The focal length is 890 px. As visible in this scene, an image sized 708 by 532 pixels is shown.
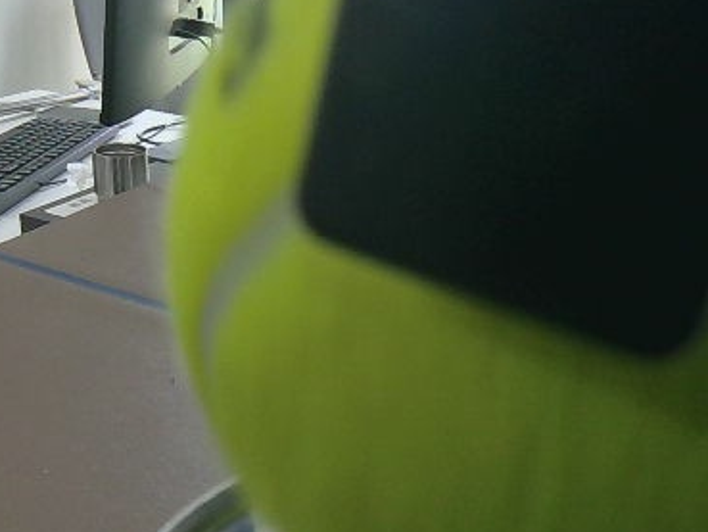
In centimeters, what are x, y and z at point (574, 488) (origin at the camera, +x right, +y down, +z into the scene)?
(2.1, 2.1, 8.6)

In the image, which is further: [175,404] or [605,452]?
[175,404]

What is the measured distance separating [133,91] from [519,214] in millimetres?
996

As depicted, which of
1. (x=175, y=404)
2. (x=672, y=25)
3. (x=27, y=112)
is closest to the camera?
(x=672, y=25)

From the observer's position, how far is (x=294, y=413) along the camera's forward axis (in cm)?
9.0

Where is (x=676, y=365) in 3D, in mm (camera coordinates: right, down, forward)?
(30, 9, 84)

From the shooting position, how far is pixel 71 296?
2.177 feet

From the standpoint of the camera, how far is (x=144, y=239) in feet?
2.545

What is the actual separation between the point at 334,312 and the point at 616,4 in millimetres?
38

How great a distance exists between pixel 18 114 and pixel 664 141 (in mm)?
1563

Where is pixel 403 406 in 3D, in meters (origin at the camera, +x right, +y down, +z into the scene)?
(0.005, 0.013, 0.086)

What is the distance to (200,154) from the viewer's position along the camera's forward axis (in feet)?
0.305

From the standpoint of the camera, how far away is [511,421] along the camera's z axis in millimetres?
85

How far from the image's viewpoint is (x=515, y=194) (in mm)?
75

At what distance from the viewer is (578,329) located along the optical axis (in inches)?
3.20

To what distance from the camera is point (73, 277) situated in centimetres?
69.1

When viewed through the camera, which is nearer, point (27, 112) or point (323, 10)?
point (323, 10)

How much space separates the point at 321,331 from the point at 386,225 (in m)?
0.014

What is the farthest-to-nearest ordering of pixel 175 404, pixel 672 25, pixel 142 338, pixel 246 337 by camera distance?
1. pixel 142 338
2. pixel 175 404
3. pixel 246 337
4. pixel 672 25

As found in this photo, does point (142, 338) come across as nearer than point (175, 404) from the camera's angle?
No

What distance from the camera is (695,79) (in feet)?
0.232

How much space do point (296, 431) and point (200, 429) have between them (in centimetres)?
44.0
